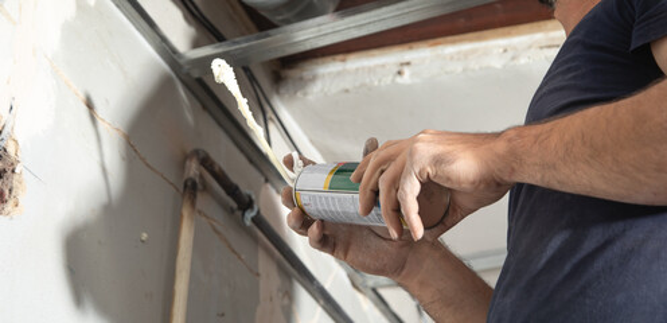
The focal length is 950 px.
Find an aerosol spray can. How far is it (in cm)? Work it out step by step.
Location: (332, 195)
Edges: (297, 176), (404, 224)
Span in the image = sqrt((404 - 297)^2 + (224 - 176)^2) = 117 px
True span: about 14.0 cm
Depth = focal length * true span / span in the image = 950 * 14.0 / 117 = 113.7 cm
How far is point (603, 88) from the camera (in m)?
1.056
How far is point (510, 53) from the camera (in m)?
1.651
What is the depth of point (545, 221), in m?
1.056
